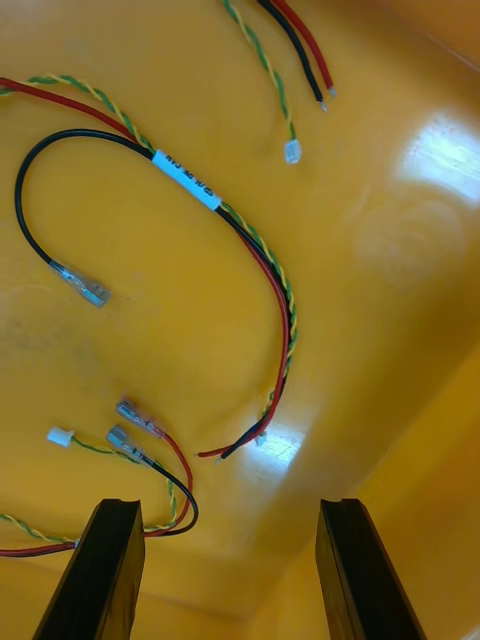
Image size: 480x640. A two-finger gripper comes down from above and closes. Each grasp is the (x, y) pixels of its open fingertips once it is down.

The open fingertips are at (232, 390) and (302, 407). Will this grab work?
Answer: Yes

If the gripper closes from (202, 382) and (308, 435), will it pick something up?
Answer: Yes

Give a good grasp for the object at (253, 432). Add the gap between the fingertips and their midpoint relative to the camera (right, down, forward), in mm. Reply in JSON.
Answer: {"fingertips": [[187, 390], [328, 419]], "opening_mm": 57, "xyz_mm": [11, 33, 151]}

